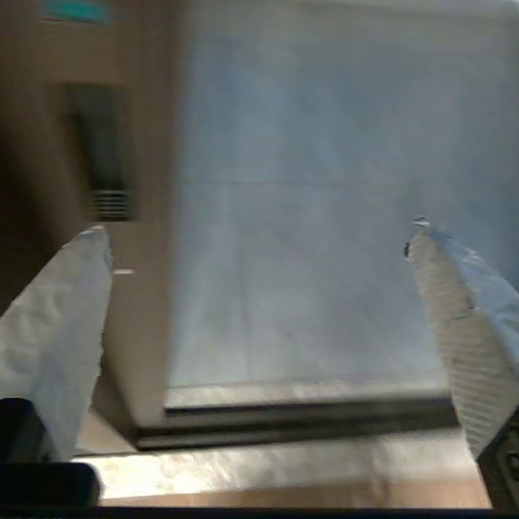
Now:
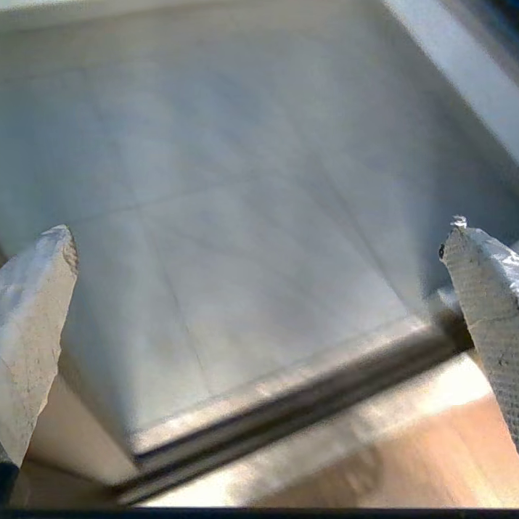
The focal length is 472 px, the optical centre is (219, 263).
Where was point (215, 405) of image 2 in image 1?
[250, 389]
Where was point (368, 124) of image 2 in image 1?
[481, 169]
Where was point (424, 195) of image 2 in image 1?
[518, 256]
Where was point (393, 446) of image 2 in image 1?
[405, 486]
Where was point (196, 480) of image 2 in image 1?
[213, 450]
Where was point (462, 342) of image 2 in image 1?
hidden
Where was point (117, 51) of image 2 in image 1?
[257, 34]
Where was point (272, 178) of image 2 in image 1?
[368, 195]
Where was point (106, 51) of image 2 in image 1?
[246, 32]
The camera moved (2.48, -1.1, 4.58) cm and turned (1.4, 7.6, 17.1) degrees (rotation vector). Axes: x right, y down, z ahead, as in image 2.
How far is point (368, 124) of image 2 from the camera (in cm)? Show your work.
Same point in image 1: (481, 169)
Lens distortion: small
Without the rotation = (481, 169) rotated by (-1.4, -7.6, -17.1) degrees = (370, 126)
Parallax in x = 370 − 368 = 2 px, too small to triangulate
Depth by eye ≈ 156.4 cm
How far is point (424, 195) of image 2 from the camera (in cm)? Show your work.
Same point in image 1: (518, 256)
Lens distortion: small
Without the rotation = (518, 256) rotated by (-1.4, -7.6, -17.1) degrees = (425, 195)
Parallax in x = 425 − 424 = 1 px, too small to triangulate
Depth by eye ≈ 146.1 cm
